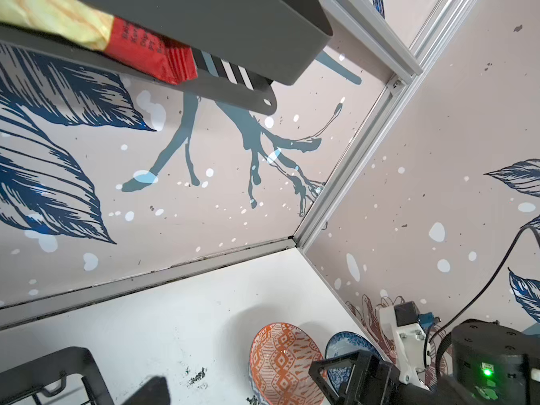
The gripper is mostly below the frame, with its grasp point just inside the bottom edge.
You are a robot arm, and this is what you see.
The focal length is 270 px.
**Question:** How far ahead of the fingertips, along the gripper's axis, is the blue-white floral bowl seen at 346,341? Reply in plain English.
**Answer:** Estimated 26.3 centimeters.

**Question:** Can you confirm the salmon-orange patterned bowl seen at 282,351 lies to the right of the end effector? Answer yes or no.
**Answer:** No.

**Question:** How far is the blue-white floral bowl seen at 346,341 displaced sideways from the gripper fingers? Reply in plain English.
**Answer:** About 8.4 centimeters to the right, I think.

**Question:** the depth at the salmon-orange patterned bowl seen at 282,351? Reply in plain English.
**Answer:** Its depth is about 41.7 centimeters.

